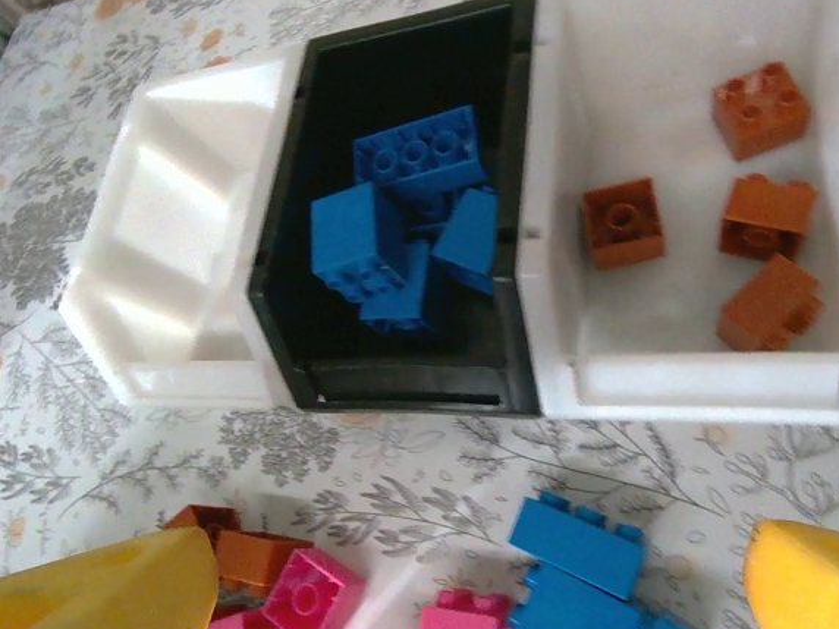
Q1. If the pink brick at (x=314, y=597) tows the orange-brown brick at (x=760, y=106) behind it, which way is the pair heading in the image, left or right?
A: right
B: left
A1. B: left

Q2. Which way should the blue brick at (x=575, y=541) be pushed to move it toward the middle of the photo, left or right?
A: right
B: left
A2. B: left

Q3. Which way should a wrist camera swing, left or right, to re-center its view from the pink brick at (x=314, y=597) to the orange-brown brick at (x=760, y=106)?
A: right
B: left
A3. A: right

